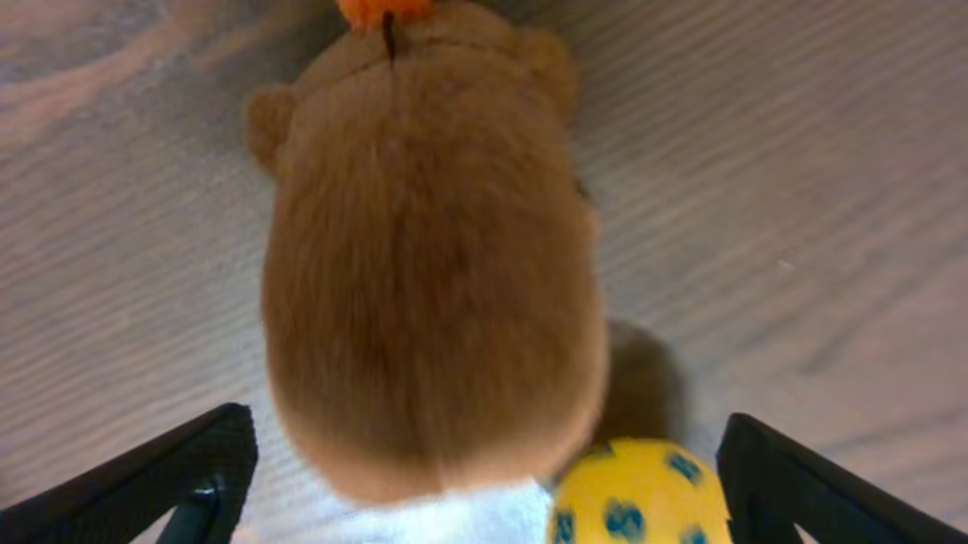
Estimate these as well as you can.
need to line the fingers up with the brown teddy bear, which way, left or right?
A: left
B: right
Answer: A
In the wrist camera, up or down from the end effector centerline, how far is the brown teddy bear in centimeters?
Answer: up 1.4 centimetres
